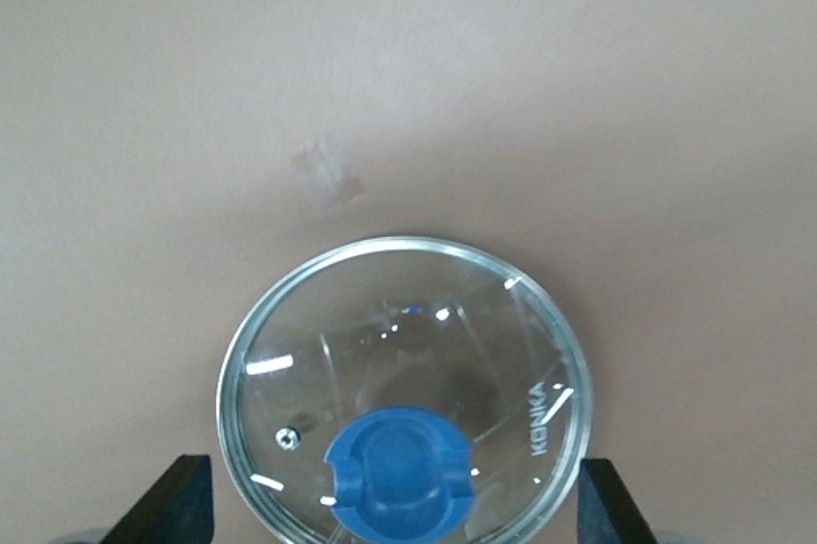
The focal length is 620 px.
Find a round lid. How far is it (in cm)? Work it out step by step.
Position in the image: (458, 352)
Edges: (218, 408), (590, 408)
Apparent span = 590 − 218 = 372 px
Real span ≈ 17.5 cm
Depth = focal length × real span / apparent span = 620 × 17.5 / 372 = 29.2 cm
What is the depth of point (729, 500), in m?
0.309
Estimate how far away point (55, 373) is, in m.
0.287
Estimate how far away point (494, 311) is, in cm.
28.7
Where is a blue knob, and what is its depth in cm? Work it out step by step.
Position in the image: (398, 460)
Edges: (335, 481), (469, 472)
Apparent span = √((469 − 335)² + (481 − 472)²) = 134 px
Real span ≈ 5.3 cm
Depth = focal length × real span / apparent span = 620 × 5.3 / 134 = 24.5 cm
